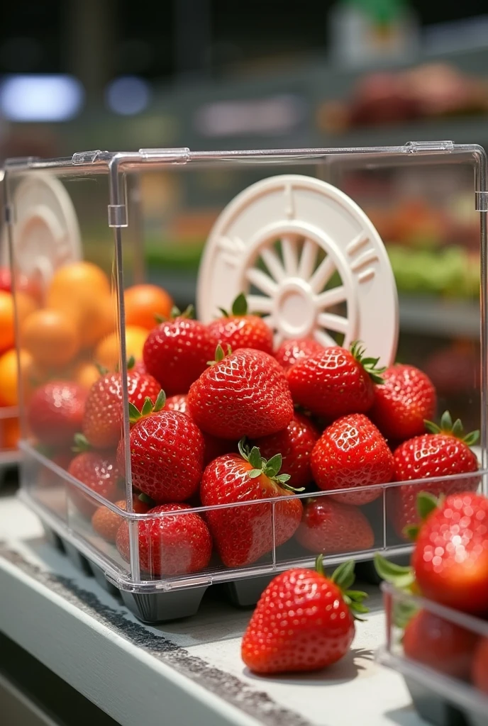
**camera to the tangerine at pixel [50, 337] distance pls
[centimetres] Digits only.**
72.9

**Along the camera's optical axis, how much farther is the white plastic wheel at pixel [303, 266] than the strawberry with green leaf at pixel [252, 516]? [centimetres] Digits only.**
12.6

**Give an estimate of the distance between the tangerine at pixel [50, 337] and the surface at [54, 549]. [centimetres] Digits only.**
10.3

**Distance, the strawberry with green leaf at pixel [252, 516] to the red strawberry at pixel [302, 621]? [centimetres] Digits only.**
6.5

